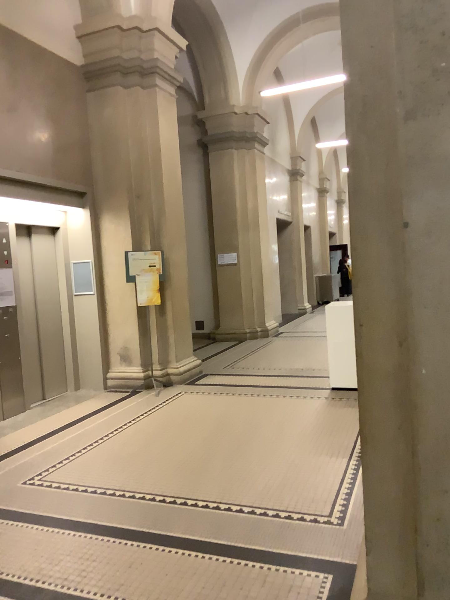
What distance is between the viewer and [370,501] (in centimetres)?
183

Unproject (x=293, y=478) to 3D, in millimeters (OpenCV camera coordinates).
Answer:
(487, 1305, 3510)

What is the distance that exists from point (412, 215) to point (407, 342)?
1.27 ft

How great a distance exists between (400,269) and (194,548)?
200 cm

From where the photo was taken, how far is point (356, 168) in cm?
176

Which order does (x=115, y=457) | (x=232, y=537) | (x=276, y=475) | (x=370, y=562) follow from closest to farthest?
(x=370, y=562) < (x=232, y=537) < (x=276, y=475) < (x=115, y=457)

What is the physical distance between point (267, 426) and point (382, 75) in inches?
141

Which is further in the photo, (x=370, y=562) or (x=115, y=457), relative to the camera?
(x=115, y=457)

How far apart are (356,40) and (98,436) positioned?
4.02 meters

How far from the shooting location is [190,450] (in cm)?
418

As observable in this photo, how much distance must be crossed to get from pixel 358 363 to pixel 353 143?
0.80m

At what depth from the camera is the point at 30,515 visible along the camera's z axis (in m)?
3.21

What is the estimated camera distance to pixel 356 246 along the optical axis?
1.79 meters

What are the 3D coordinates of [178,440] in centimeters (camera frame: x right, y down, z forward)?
(-41, 131, 443)

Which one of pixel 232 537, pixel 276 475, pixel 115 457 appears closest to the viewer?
pixel 232 537

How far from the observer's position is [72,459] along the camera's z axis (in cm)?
411

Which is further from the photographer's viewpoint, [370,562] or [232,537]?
[232,537]

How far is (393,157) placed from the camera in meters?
1.62

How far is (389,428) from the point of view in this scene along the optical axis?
169cm

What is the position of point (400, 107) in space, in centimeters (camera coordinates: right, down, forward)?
(55, -58, 154)

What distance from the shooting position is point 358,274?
1.81 metres

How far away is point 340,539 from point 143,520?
118cm
